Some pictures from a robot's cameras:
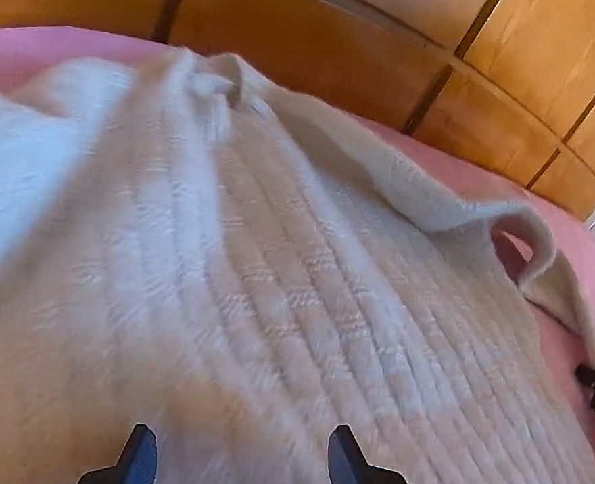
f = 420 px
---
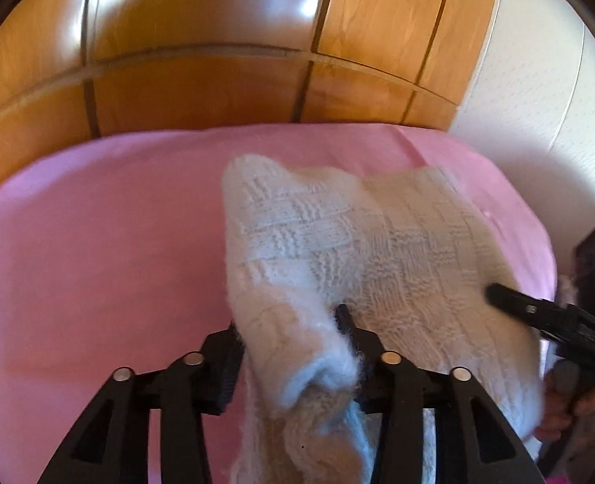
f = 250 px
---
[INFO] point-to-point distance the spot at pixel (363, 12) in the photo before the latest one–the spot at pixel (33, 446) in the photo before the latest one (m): 0.531
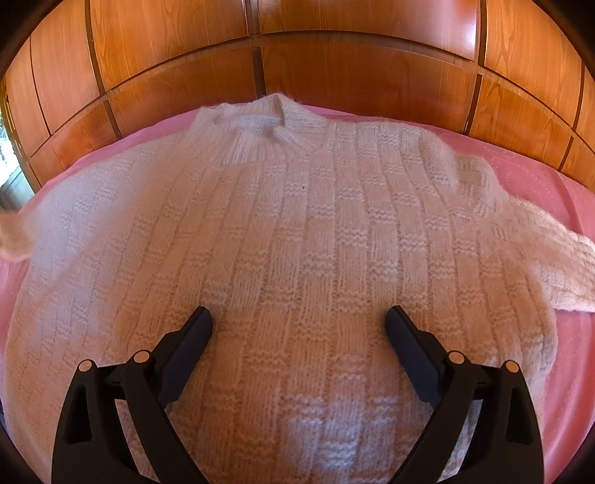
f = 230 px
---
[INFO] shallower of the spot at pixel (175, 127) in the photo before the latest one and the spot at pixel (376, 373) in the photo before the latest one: spot at pixel (376, 373) in the photo before the latest one
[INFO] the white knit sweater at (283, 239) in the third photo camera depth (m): 0.126
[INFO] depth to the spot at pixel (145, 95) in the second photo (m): 0.278
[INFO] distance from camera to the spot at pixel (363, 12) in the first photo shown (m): 0.460
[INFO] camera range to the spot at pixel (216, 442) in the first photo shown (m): 0.122
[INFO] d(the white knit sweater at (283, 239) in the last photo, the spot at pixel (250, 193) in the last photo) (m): 0.044
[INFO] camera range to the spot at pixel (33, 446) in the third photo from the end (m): 0.095
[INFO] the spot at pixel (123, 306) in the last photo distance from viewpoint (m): 0.105
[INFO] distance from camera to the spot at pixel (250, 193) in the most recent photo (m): 0.147
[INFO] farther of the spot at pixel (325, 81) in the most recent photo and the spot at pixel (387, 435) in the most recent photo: spot at pixel (325, 81) in the most recent photo
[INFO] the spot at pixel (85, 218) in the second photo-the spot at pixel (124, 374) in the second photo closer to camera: spot at pixel (124, 374) in the second photo
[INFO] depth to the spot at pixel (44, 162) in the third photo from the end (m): 0.171
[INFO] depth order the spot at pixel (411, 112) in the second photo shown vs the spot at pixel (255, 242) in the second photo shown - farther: spot at pixel (411, 112) in the second photo shown
